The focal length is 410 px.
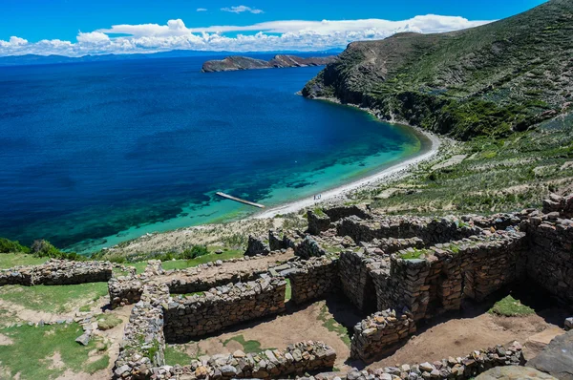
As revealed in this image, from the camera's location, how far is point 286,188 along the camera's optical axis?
212ft

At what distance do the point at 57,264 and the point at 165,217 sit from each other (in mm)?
33780

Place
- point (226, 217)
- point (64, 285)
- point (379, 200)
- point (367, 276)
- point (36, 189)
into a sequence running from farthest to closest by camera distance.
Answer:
point (36, 189), point (226, 217), point (379, 200), point (64, 285), point (367, 276)

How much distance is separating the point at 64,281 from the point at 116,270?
242cm

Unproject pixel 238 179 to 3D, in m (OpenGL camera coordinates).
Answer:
(-8.11, 1.69, -69.62)

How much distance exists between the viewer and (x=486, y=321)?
12.5m

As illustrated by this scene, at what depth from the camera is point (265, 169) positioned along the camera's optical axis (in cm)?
7562

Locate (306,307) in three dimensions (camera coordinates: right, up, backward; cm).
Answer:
(76, -456, -1602)

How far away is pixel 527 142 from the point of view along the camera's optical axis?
62906 millimetres

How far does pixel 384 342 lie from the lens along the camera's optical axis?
12.1 metres

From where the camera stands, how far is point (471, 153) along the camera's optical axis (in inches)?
2820

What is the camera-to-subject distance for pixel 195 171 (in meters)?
74.2

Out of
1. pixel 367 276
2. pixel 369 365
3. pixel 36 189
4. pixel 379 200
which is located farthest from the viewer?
pixel 36 189

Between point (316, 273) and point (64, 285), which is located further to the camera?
point (64, 285)

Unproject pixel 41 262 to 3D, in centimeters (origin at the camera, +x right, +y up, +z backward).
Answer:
(-1464, -431, -2473)

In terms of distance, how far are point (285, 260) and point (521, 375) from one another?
510 inches

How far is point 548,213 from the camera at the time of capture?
1370 centimetres

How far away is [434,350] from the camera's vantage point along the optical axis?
11695mm

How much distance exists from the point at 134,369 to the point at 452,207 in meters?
28.8

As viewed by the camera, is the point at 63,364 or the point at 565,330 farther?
the point at 63,364

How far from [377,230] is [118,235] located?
3822 cm

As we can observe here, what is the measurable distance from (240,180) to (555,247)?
58.8 meters

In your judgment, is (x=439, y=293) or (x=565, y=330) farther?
(x=439, y=293)
